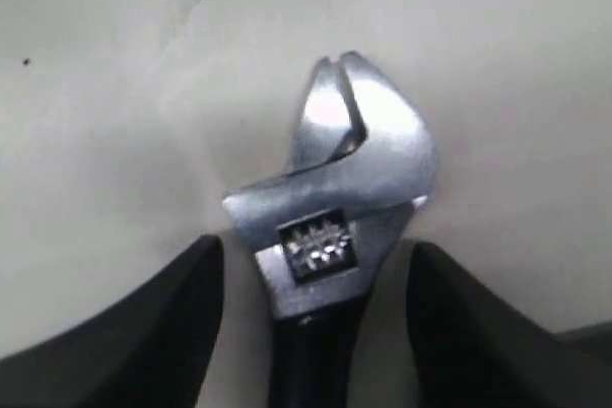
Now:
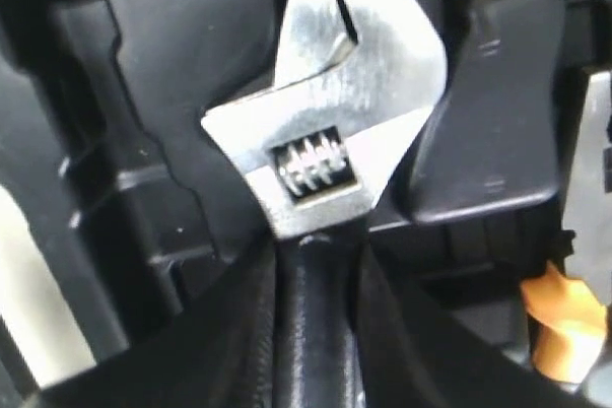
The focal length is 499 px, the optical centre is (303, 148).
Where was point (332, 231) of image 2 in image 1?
moved
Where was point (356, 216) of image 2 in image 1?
moved
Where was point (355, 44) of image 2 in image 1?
moved
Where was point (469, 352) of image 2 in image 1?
on the gripper
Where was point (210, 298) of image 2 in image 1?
on the gripper
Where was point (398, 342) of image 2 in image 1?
on the gripper
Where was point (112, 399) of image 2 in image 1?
on the gripper
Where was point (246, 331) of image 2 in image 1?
on the gripper
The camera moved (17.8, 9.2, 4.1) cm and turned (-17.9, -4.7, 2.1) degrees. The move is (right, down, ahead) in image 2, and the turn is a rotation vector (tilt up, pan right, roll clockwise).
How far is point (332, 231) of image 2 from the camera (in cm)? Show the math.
Match in image 1: it moved, so can't triangulate
Estimated depth ≈ 12.0 cm
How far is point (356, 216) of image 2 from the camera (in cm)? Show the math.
Match in image 1: it moved, so can't triangulate
Estimated depth ≈ 11.9 cm
